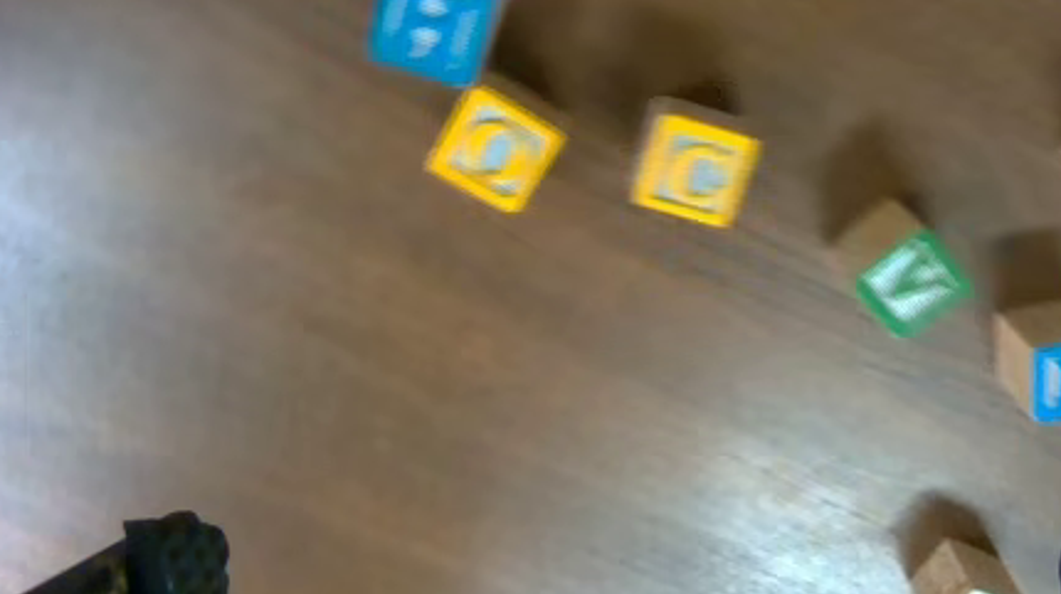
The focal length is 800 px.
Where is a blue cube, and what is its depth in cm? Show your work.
Position in the image: (440, 1)
Endpoints: (377, 1), (492, 38)
Apparent size = sqrt((492 - 377)^2 + (38 - 1)^2) = 121 px
Physical size ≈ 3.3 cm
Distance from the camera = focal length * physical size / apparent size = 800 * 3.3 / 121 = 21.8 cm
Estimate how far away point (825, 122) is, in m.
0.271
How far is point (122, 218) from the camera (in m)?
0.282
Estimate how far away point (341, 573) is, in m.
0.349
